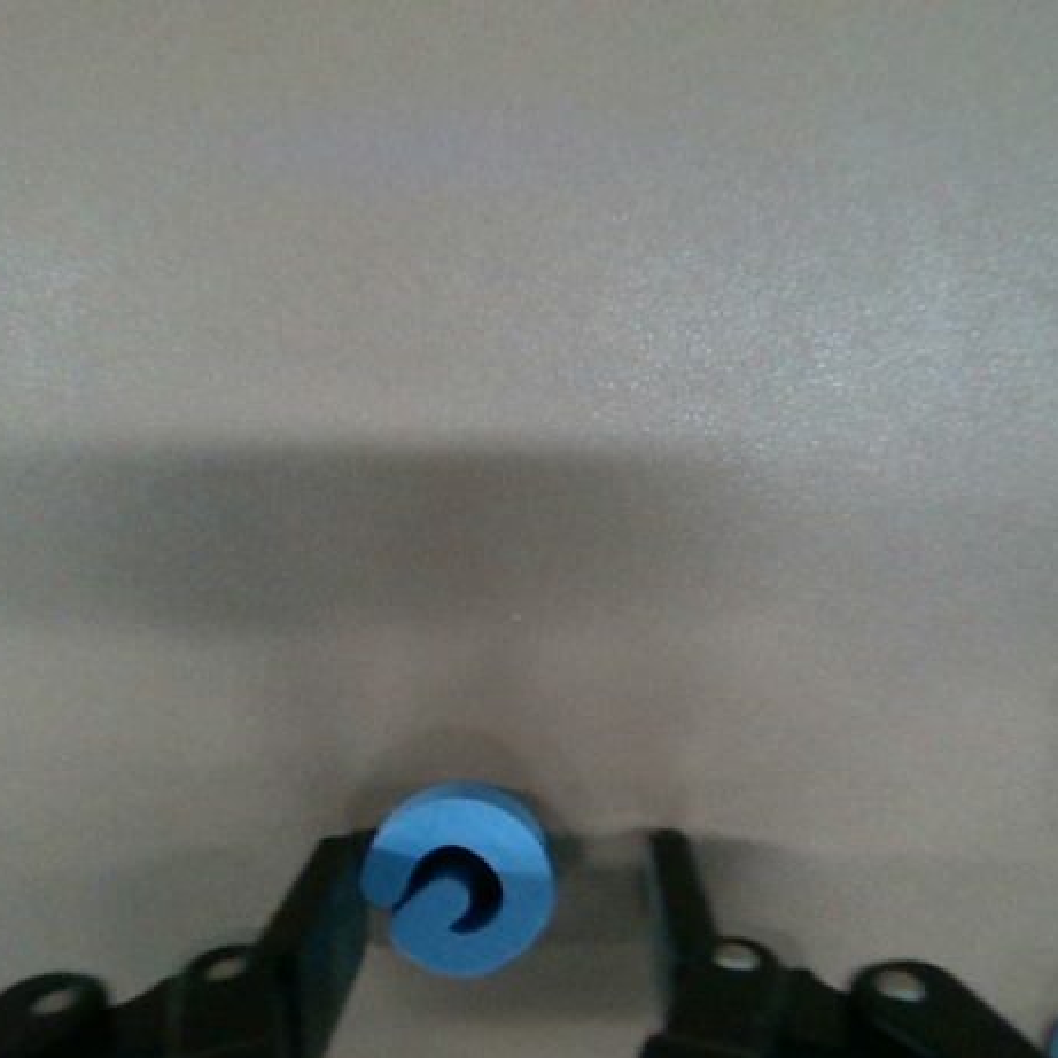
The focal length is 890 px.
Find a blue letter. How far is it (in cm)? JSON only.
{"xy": [460, 880], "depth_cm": 14.4}
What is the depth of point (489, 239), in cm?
14.1
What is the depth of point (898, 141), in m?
0.136
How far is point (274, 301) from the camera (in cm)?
14.3
